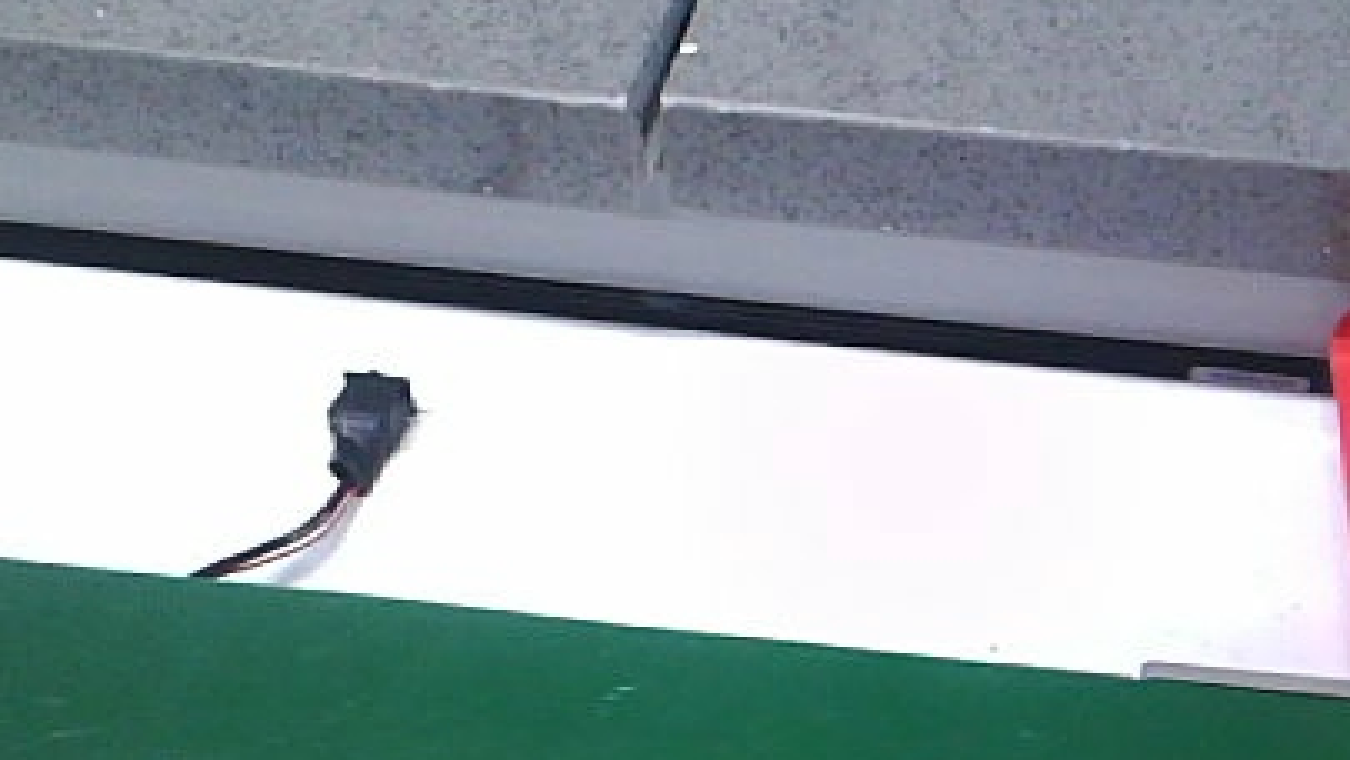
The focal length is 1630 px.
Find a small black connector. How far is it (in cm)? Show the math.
Position in the image: (371, 408)
Edges: (339, 478), (389, 376)
Span in pixels = sqrt((389 - 339)^2 + (478 - 376)^2) = 114 px
Physical span: about 3.5 cm
Distance = focal length * physical span / span in pixels = 1630 * 3.5 / 114 = 50.0 cm
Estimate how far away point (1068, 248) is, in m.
0.48
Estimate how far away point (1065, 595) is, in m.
0.47
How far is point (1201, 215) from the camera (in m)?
0.47
